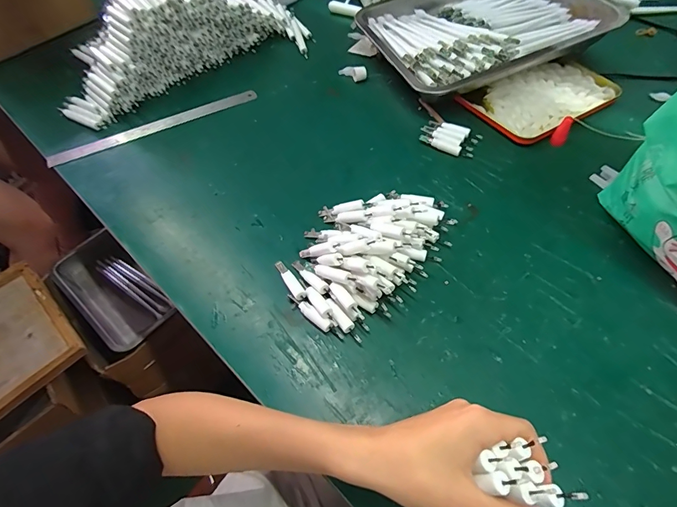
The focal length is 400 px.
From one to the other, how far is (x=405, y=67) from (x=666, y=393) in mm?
512

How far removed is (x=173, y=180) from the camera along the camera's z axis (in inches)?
22.23

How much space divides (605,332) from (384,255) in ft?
0.751

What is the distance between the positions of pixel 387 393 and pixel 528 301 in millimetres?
179

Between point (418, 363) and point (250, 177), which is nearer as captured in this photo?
point (418, 363)

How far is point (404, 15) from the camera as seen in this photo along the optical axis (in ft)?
2.279

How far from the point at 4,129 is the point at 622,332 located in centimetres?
151.4

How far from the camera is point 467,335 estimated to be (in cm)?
40.0

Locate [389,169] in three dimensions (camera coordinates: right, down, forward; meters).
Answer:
(0.070, -0.115, 0.542)

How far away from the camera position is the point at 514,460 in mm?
254

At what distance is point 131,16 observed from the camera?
0.612 meters

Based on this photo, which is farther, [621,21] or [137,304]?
[137,304]

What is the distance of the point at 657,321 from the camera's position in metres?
0.394

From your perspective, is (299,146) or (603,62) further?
(603,62)

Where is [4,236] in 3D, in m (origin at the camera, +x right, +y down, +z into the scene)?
(-0.832, -0.043, 0.989)

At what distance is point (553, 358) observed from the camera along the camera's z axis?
0.378 m

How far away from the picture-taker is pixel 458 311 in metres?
0.416

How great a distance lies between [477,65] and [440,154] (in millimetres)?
162

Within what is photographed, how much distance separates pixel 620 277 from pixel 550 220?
96 millimetres

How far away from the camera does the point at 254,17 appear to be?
0.721m

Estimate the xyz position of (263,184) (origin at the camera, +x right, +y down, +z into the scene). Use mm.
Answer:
(-102, -94, 542)

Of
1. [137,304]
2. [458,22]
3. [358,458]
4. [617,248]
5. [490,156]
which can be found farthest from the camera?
[137,304]

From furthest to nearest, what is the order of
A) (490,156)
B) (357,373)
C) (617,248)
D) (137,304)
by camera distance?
(137,304), (490,156), (617,248), (357,373)
